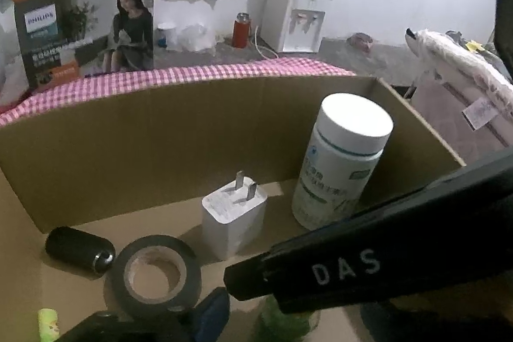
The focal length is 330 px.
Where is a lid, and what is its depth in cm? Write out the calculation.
Position in the image: (352, 123)
Endpoints: (318, 113), (389, 134)
Apparent span = sqrt((389 - 318)^2 + (134 - 113)^2) = 74 px
Actual span: about 5.1 cm
Distance from the camera = focal length * actual span / apparent span = 330 * 5.1 / 74 = 22.7 cm
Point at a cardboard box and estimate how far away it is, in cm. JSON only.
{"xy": [123, 169], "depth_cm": 23.3}
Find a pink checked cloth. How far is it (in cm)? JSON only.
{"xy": [104, 86], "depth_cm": 33.0}
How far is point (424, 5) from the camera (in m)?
1.821
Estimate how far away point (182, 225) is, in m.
0.268
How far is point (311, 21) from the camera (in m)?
1.480
